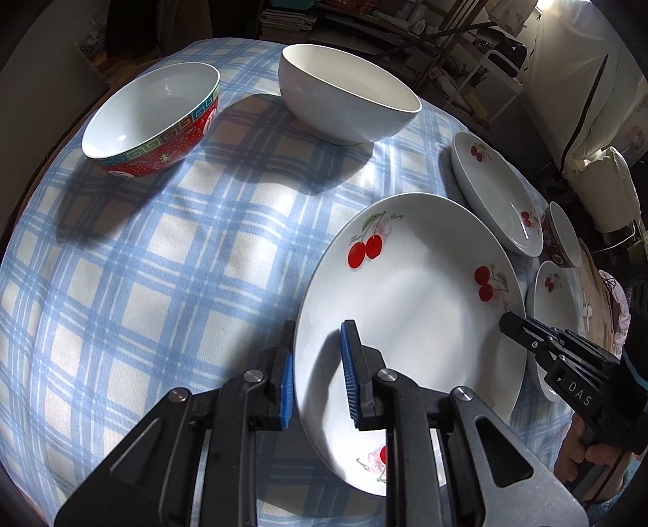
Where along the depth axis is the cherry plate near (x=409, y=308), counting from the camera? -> 0.153 metres.
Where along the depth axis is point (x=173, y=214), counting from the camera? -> 0.146 metres.
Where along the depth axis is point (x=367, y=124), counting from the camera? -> 0.168 metres.
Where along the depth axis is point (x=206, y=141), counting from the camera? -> 0.172 metres.
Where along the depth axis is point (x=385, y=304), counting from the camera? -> 0.146 metres.
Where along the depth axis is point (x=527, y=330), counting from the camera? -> 0.136 metres.
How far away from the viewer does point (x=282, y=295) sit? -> 0.150 metres.
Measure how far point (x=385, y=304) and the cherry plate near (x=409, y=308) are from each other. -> 0.020 metres.
